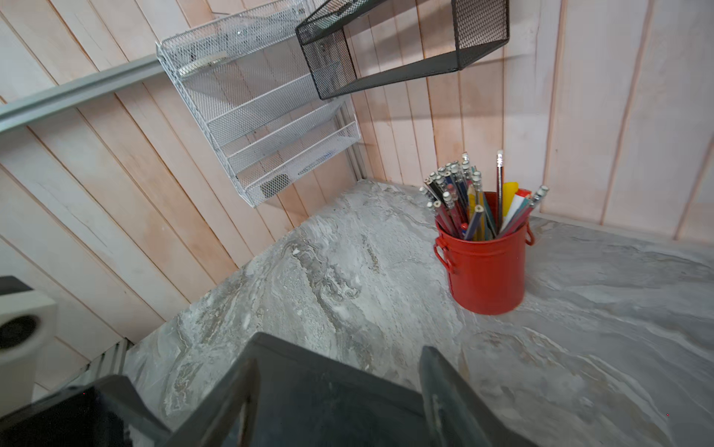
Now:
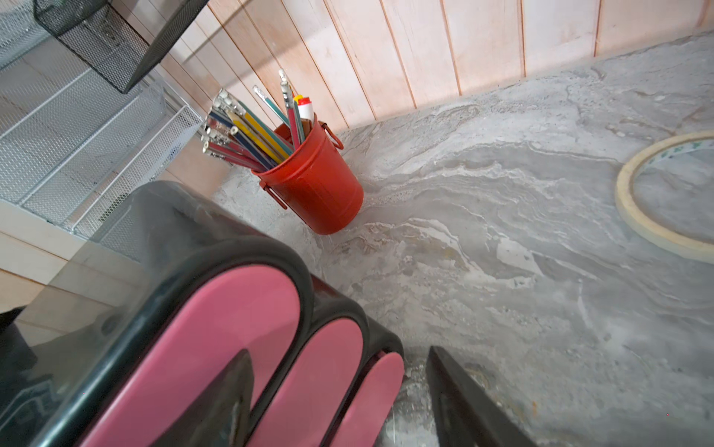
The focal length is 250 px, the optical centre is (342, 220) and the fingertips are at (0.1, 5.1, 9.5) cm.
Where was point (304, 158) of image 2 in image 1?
[501, 246]
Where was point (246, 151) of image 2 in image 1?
[457, 218]
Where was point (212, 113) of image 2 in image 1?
[455, 177]
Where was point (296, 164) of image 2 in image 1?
[492, 248]
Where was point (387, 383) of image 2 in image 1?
out of view
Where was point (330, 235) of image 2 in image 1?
[474, 313]
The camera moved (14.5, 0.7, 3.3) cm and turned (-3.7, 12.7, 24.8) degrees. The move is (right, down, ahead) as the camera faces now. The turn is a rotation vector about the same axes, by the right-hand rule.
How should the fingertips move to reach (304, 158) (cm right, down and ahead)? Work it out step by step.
Same point in image 1: (501, 246)
Lens distortion: small
Corrected for the turn = (501, 246) rotated by (3.7, -12.7, -24.8) degrees = (427, 177)
Disparity in x = 427 − 304 = 123 px
Pixels from centre = 427 − 342 = 85 px
Depth = (focal length × move right − pixels from centre × move ahead) ÷ disparity = (250 × 14.5 − 85 × 3.3) ÷ 123 = (3625 − 280.5) ÷ 123 = 3344.5 ÷ 123 = 27.2 cm
Right of the camera ≈ -4.2 cm
Down from the camera ≈ -6.3 cm
From the fingertips = (right, down, depth) − fingertips = (-4.2, -6.3, 27.2) − (0.1, 5.1, 9.5) = (-4.3, -11.4, 17.7) cm
Is that point where the fingertips would close? no
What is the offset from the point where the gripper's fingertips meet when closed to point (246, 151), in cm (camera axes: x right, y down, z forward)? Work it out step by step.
Same point in image 1: (457, 218)
Lens distortion: small
Corrected for the turn = (457, 218) rotated by (3.7, -12.7, -24.8) degrees = (384, 169)
Disparity in x = 384 − 246 = 138 px
Pixels from centre = 384 − 342 = 42 px
Depth = (focal length × move right − pixels from centre × move ahead) ÷ disparity = (250 × 14.5 − 42 × 3.3) ÷ 138 = (3625 − 138.6) ÷ 138 = 3486.4 ÷ 138 = 25.3 cm
Right of the camera ≈ -9.7 cm
Down from the camera ≈ -6.5 cm
From the fingertips = (right, down, depth) − fingertips = (-9.7, -6.5, 25.3) − (0.1, 5.1, 9.5) = (-9.8, -11.6, 15.8) cm
Is that point where the fingertips would close? no
